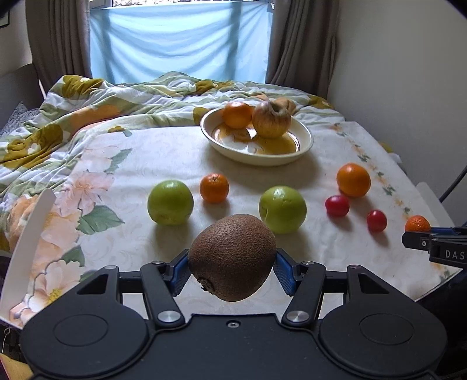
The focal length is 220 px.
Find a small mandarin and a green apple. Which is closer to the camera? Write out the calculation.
Small mandarin: pixel (214, 188), depth ≈ 25.7 cm
Green apple: pixel (170, 202), depth ≈ 21.6 cm
Comparison: 21.6 < 25.7
Closer: green apple
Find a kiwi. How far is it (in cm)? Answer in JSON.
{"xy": [231, 257], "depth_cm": 11.5}
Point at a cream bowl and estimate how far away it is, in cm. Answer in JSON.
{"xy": [306, 140], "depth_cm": 35.8}
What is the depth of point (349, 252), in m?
0.235
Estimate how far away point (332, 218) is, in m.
0.270
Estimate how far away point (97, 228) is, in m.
0.229
